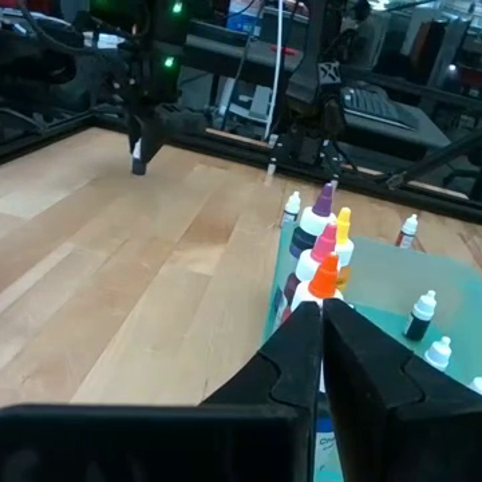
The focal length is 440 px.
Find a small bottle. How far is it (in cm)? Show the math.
Pixel: (426, 305)
Opposite edges: (412, 338), (430, 291)
Apparent span = sqrt((430 - 412)^2 + (338 - 291)^2) = 50 px
Physical span: about 4.8 cm
Depth = focal length * physical span / apparent span = 440 * 4.8 / 50 = 42.2 cm
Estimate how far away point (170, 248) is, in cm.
45.0
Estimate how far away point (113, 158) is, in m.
0.644
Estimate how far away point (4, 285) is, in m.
0.337
